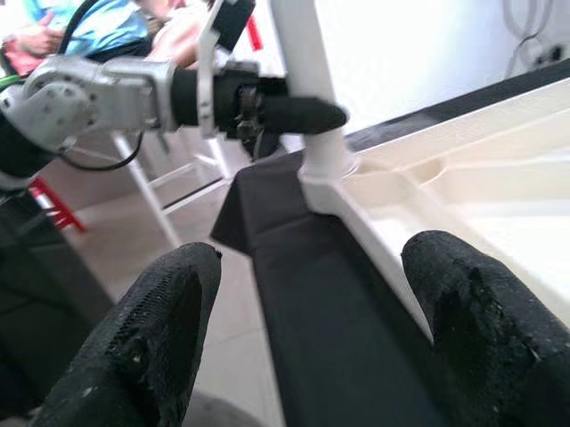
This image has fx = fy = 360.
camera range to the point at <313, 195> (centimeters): 33.7
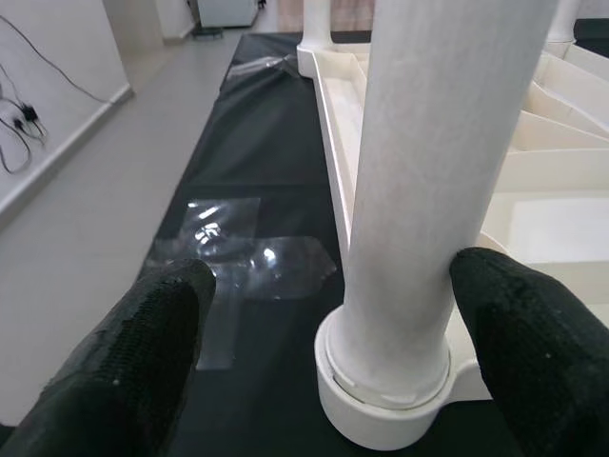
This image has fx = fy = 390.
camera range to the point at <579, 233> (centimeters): 25.7
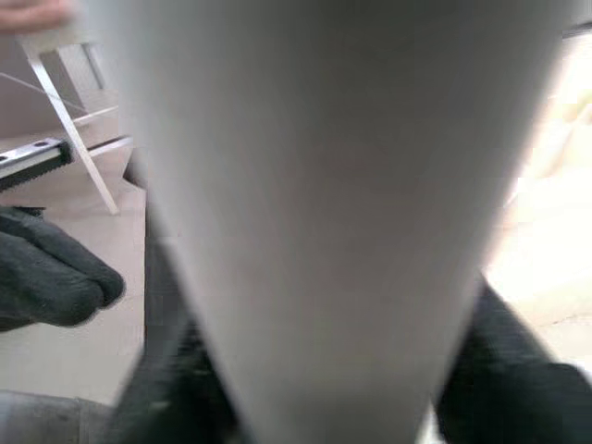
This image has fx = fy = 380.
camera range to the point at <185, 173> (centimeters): 4.9
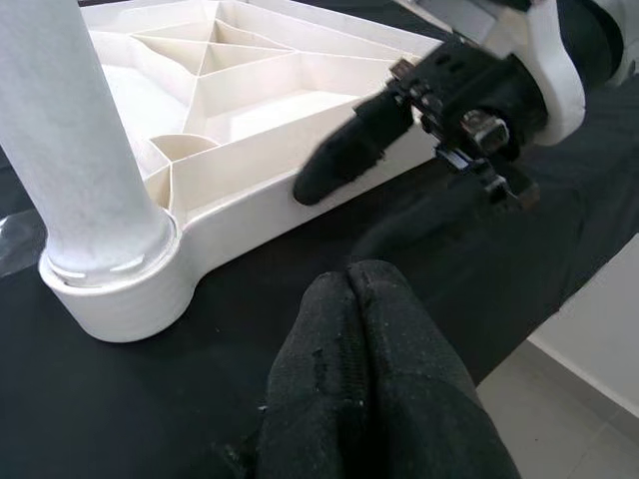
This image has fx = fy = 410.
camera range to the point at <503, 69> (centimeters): 15.5
